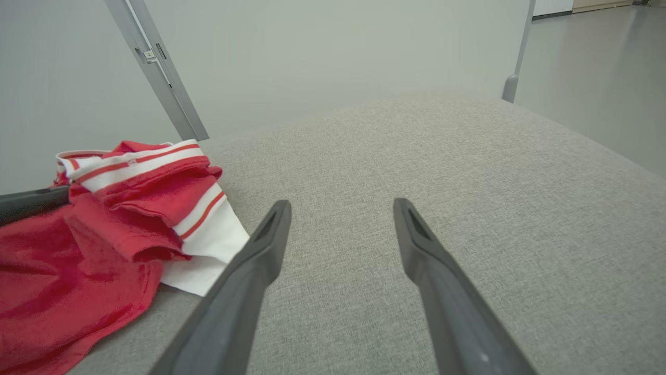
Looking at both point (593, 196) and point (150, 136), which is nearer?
point (593, 196)

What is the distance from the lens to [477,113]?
35.7 centimetres

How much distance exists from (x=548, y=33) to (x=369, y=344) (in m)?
4.034

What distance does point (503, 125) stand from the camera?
0.324 m

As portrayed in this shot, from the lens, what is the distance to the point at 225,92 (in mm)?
677

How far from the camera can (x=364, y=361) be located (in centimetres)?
15.1

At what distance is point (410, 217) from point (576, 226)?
19.3 centimetres

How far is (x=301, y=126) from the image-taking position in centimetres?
40.4

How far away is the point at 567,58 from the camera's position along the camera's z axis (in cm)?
219.8

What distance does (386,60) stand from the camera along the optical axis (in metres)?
0.705

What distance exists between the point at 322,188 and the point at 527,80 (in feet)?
8.106

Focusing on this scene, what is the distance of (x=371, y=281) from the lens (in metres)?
0.183

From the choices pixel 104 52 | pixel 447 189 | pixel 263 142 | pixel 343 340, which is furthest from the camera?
pixel 104 52

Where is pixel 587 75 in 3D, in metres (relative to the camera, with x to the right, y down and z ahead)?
(1.982, -0.877, 1.887)

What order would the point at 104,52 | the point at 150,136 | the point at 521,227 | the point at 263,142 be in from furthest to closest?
1. the point at 150,136
2. the point at 104,52
3. the point at 263,142
4. the point at 521,227

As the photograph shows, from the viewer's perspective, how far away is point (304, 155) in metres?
0.321

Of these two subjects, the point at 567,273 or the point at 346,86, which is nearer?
the point at 567,273

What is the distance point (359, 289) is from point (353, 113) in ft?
1.011

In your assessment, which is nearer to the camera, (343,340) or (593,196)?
(343,340)

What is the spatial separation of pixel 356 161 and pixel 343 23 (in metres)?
0.509

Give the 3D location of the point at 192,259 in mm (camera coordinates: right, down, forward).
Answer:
(-113, 58, 209)

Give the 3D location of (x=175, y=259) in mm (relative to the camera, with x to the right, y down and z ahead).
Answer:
(-122, 56, 200)

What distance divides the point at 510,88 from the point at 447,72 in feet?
0.839
